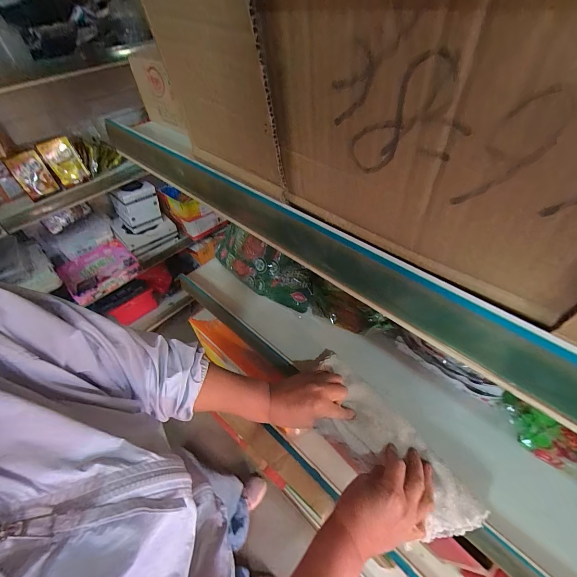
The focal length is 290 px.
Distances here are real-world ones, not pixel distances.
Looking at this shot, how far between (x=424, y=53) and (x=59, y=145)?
4.286 feet

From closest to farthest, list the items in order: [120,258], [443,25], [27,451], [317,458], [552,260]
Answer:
[443,25] < [552,260] < [27,451] < [317,458] < [120,258]

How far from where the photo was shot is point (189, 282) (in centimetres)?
68.1

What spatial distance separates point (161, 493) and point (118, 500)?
30 millimetres

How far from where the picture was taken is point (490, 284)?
0.194 m

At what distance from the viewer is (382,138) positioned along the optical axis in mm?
182

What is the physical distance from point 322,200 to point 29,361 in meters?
0.269

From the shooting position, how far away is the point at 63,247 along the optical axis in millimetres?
1285

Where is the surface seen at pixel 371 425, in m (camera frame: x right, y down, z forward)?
(0.126, 0.209, 0.449)

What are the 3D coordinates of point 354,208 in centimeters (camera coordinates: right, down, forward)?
(5.4, -6.5, 23.8)

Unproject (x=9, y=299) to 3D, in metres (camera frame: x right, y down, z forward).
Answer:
(-0.218, 0.009, 0.229)

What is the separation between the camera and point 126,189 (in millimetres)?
1258

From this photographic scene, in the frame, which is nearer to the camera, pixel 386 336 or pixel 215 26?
pixel 215 26

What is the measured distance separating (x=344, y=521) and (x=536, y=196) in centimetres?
38.3

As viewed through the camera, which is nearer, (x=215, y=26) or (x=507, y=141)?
(x=507, y=141)

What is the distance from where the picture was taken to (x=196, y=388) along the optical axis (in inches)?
14.70

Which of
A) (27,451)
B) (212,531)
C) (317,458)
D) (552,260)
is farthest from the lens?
(317,458)

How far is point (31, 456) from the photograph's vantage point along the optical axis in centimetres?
19.6

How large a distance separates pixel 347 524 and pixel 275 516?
3.219 ft

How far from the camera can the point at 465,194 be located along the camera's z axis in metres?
0.169

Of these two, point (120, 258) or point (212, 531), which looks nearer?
point (212, 531)

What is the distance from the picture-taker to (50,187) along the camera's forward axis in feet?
3.543

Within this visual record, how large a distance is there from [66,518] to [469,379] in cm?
51.6
